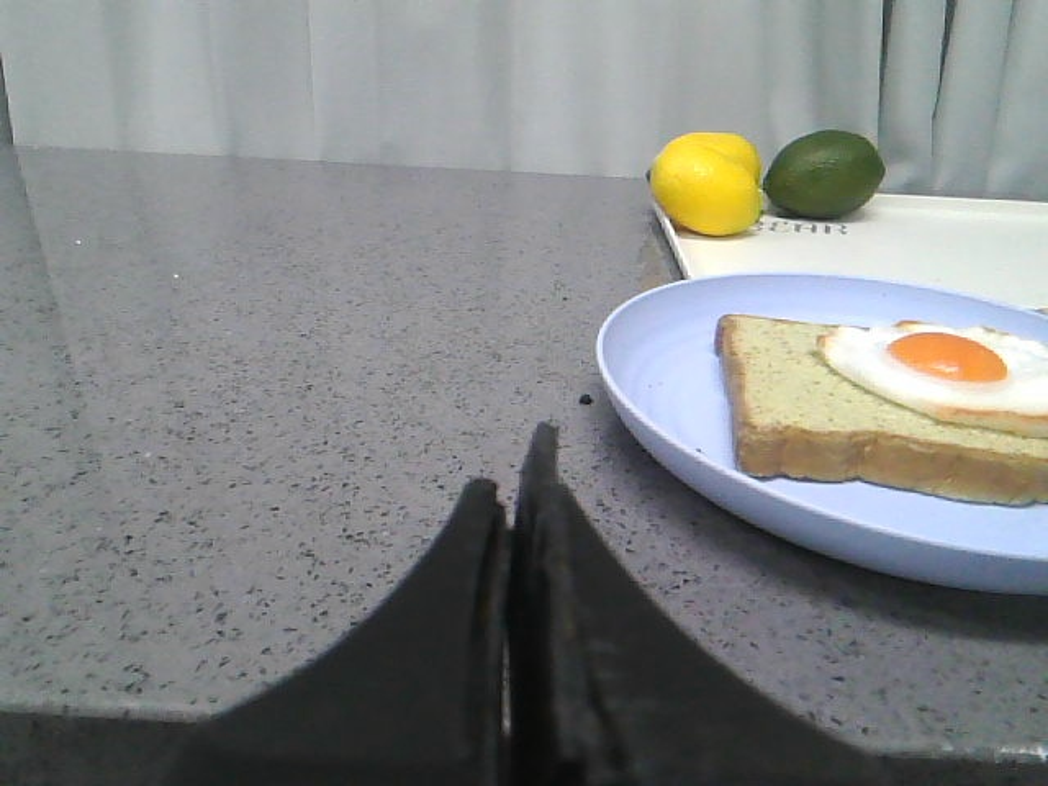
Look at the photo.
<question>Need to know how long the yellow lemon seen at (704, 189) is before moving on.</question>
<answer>8.1 centimeters.</answer>
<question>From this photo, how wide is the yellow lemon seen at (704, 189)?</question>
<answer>5.3 centimeters.</answer>
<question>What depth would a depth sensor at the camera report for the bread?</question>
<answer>27.7 centimeters.</answer>
